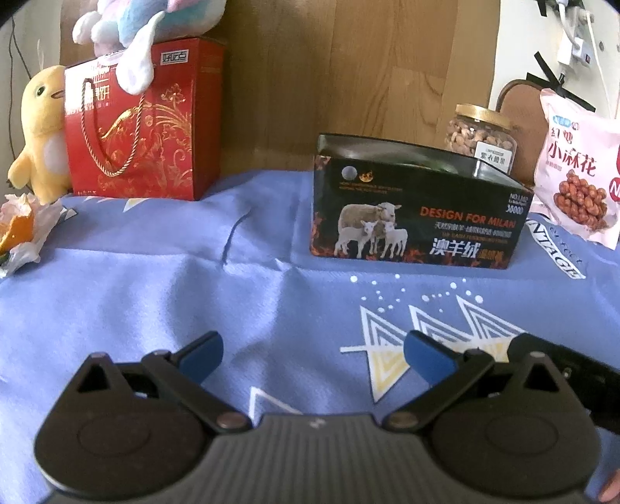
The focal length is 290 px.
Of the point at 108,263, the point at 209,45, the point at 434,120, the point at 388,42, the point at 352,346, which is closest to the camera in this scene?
the point at 352,346

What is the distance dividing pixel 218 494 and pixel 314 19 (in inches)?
17.69

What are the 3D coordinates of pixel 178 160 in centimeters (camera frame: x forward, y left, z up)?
(28.3, 15.5, 11.9)

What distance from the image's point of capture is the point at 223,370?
144 mm

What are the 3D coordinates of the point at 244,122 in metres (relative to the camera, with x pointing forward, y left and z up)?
(0.374, 0.104, 0.209)

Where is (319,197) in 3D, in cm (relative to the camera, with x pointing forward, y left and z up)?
(21.0, -0.2, 5.1)

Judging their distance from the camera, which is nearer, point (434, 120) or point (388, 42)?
point (388, 42)

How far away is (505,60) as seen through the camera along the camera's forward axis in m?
0.30

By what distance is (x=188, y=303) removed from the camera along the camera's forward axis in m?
0.17

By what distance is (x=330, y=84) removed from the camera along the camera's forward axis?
0.35 m

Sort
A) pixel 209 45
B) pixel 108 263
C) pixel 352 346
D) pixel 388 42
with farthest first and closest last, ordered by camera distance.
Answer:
pixel 388 42 > pixel 209 45 > pixel 108 263 > pixel 352 346

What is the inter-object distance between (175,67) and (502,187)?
1.094 feet

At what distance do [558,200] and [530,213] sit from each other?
0.07 metres

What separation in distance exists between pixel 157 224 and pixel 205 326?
146 millimetres

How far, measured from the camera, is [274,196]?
12.64 inches

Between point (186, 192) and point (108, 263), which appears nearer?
point (108, 263)

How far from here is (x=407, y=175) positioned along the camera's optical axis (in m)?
0.20

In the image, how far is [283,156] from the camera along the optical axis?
408 millimetres

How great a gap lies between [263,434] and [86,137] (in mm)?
383

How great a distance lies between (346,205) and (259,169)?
224mm

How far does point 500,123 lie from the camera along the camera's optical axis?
295mm

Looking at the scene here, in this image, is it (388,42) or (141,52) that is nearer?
(141,52)

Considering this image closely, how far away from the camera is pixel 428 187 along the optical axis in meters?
0.20
